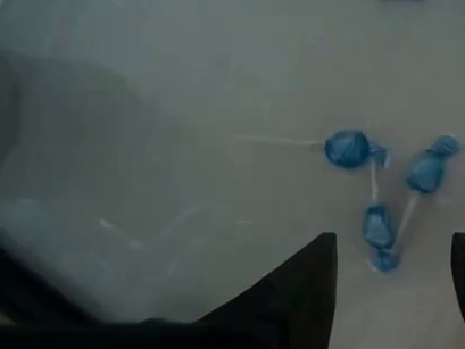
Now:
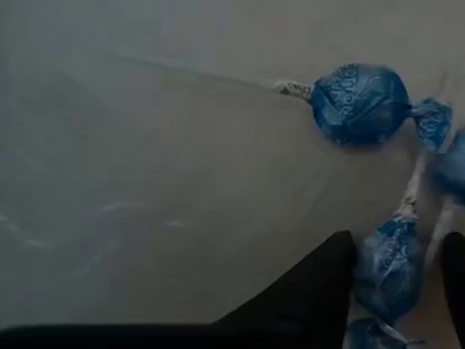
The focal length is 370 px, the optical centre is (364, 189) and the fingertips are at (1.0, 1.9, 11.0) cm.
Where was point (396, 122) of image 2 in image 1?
[362, 156]
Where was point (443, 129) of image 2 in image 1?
[384, 157]
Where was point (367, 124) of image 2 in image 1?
[350, 159]
